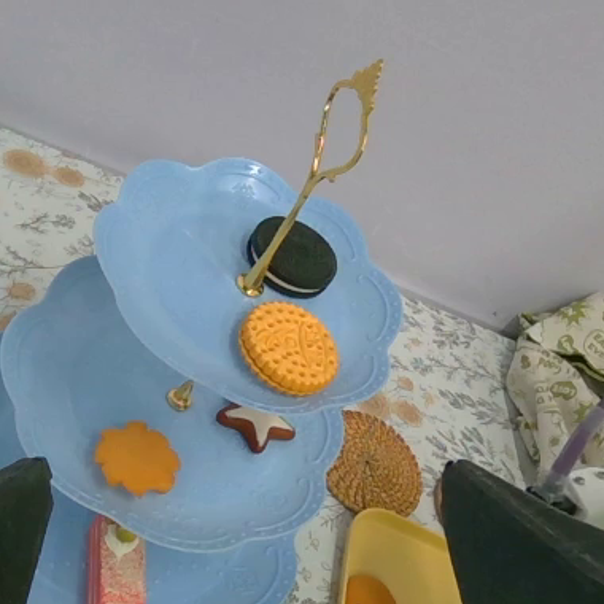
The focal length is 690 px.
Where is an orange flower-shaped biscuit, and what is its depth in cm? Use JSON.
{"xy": [134, 456], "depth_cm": 35.0}
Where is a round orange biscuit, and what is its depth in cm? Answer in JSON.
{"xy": [290, 350], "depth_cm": 30.3}
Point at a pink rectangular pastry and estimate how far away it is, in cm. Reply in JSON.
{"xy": [116, 576], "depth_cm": 38.8}
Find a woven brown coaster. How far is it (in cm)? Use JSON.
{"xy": [374, 472], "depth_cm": 57.7}
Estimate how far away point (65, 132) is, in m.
0.670
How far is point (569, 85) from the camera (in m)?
0.614
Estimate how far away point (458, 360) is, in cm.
74.1
